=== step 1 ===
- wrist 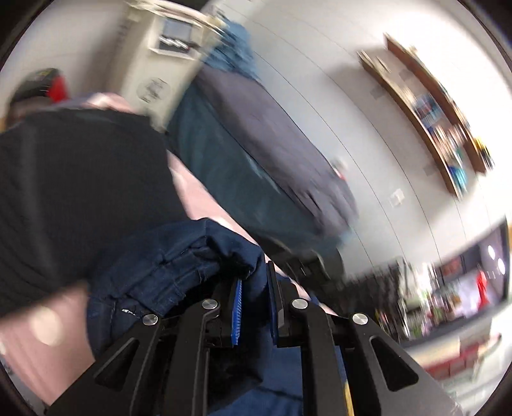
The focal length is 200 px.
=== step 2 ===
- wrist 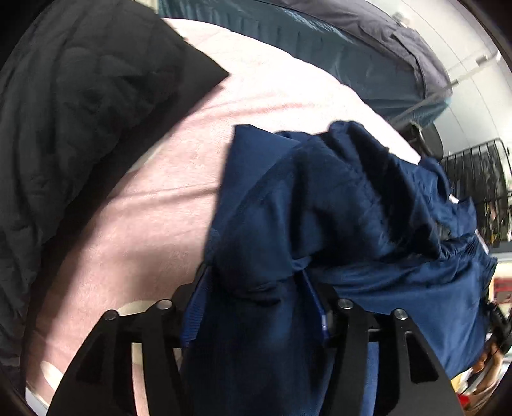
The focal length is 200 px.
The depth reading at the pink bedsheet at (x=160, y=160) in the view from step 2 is 5.9 in.
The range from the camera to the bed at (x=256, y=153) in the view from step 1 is 39.8 in.
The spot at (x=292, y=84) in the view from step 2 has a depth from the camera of 7.7 in.
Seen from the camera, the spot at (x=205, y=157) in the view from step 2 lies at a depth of 6.2 in.
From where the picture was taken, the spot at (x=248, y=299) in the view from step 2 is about 3.9 in away.
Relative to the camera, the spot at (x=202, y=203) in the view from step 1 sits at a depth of 21.2 in.
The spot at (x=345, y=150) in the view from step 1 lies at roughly 55.5 in from the camera.
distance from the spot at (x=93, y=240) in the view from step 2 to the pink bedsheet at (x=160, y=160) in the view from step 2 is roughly 3.7 in
